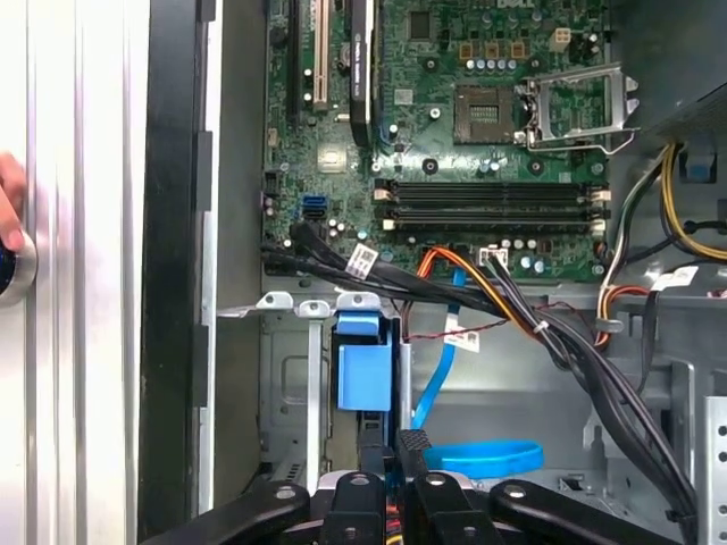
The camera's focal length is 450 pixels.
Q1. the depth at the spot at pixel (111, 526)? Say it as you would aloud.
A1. fourteen inches

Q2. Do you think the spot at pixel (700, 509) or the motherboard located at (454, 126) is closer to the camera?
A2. the spot at pixel (700, 509)

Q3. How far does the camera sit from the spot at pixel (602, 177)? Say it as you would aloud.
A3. thirteen inches

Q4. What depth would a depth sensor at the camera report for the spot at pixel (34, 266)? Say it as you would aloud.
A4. fourteen inches

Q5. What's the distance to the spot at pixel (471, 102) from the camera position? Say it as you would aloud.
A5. thirteen inches

